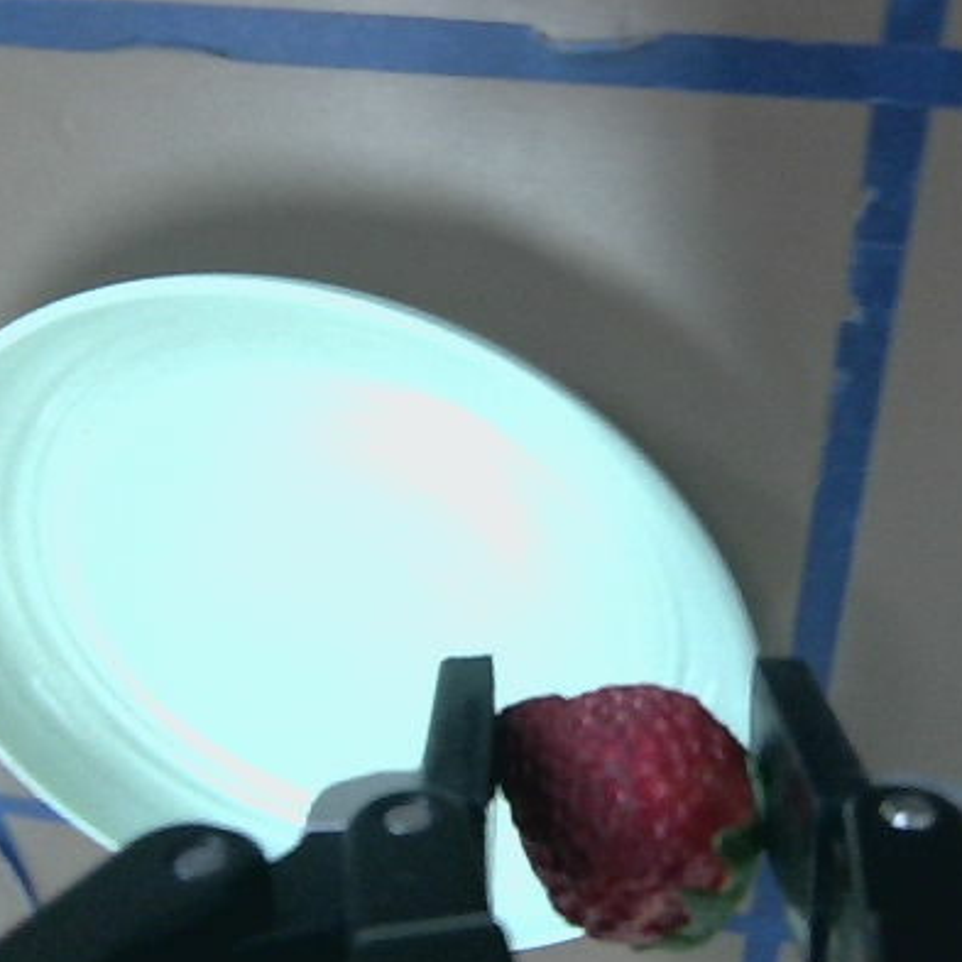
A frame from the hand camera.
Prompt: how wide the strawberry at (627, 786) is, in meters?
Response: 0.028 meters.

